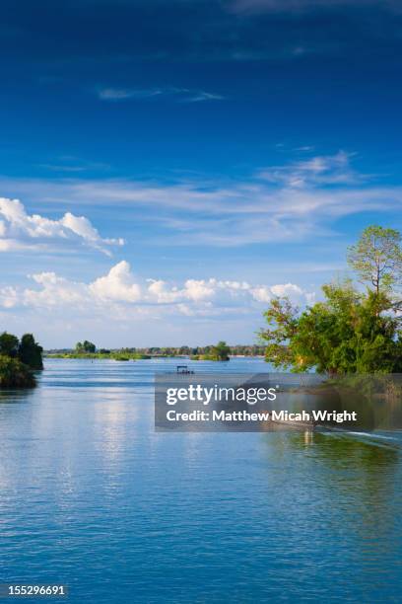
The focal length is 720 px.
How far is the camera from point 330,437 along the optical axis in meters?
71.2

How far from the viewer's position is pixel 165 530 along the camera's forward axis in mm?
34875

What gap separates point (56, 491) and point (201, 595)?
62.6 feet

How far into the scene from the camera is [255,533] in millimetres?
34219

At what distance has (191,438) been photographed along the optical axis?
70625mm

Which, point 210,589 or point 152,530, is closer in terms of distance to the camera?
point 210,589

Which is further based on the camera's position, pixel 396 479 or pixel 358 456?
pixel 358 456

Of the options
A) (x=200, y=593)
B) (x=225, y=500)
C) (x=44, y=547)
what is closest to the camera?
(x=200, y=593)

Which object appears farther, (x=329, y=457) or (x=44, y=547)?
(x=329, y=457)

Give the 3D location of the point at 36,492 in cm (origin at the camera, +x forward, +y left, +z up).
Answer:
(4294, 973, -1131)

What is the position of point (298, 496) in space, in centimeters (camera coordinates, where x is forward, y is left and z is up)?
(4181, -561, -1124)

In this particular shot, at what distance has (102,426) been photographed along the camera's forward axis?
77938mm

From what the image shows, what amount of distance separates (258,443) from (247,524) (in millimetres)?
30611

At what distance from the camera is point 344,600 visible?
25.7 meters

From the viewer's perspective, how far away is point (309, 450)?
202 feet

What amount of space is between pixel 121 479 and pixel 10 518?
38.0ft

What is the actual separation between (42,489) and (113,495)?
16.6 ft

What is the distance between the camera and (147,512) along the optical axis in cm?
3825

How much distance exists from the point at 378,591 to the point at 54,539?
1476 centimetres

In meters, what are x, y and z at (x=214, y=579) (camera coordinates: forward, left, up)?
(27.89, -0.51, -10.69)

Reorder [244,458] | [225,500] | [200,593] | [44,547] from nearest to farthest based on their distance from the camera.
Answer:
1. [200,593]
2. [44,547]
3. [225,500]
4. [244,458]

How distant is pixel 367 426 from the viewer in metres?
79.2

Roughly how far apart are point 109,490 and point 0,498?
6403 mm
